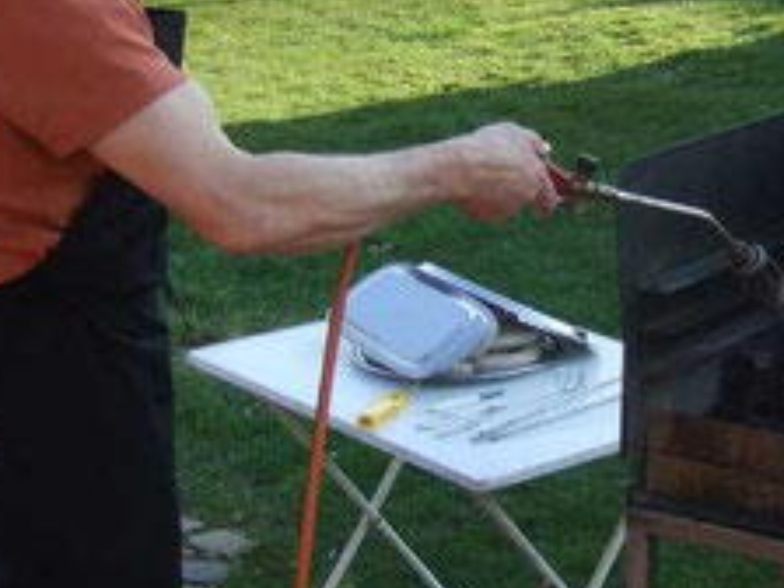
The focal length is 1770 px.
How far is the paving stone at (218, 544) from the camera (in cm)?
460.5
